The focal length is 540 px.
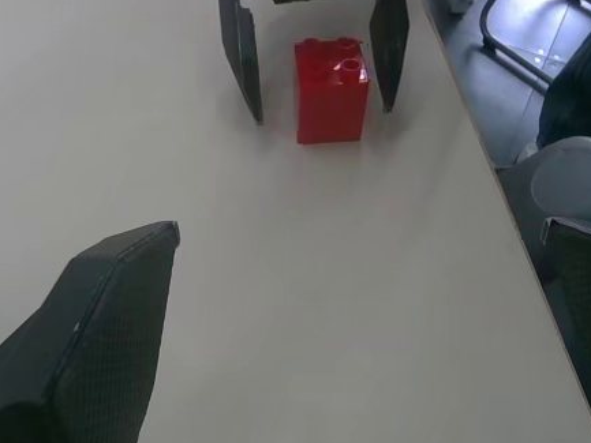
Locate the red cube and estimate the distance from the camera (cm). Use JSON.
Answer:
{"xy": [329, 92], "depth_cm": 23.5}

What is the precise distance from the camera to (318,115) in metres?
0.24

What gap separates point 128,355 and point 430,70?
0.816 ft

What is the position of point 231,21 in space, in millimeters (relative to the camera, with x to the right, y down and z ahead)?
(-29, -90, 238)

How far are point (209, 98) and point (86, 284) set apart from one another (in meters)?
0.21

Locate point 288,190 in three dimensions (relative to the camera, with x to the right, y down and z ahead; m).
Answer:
(-0.003, -0.014, 0.243)

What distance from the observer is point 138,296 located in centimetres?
8.0

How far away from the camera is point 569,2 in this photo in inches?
45.85

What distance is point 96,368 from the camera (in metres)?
0.07

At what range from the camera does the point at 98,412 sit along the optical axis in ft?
0.22

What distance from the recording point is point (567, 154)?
18.50 inches

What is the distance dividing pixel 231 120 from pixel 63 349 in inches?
8.34

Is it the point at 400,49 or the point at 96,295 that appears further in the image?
the point at 400,49

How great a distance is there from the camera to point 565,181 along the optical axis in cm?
45.8

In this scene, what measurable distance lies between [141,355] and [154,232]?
0.02 m

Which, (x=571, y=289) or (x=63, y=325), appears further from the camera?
(x=571, y=289)

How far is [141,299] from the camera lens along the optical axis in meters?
0.08

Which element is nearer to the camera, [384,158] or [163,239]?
[163,239]
